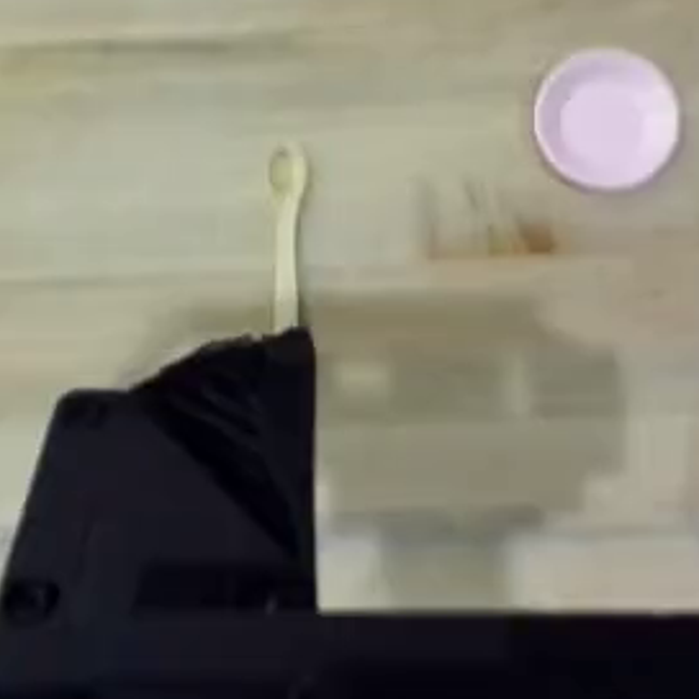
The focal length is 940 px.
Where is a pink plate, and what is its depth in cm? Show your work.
Position in the image: (607, 119)
Edge pixels: (533, 120), (679, 120)
Size in pixels = 679 - 533 = 146 px
Physical size: about 8.0 cm
Depth = focal length * physical size / size in pixels = 940 * 8.0 / 146 = 51.5 cm
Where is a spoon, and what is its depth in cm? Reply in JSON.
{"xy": [286, 237], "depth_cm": 52.5}
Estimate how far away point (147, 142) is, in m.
0.534
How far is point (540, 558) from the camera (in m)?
0.506
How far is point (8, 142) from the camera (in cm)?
53.6
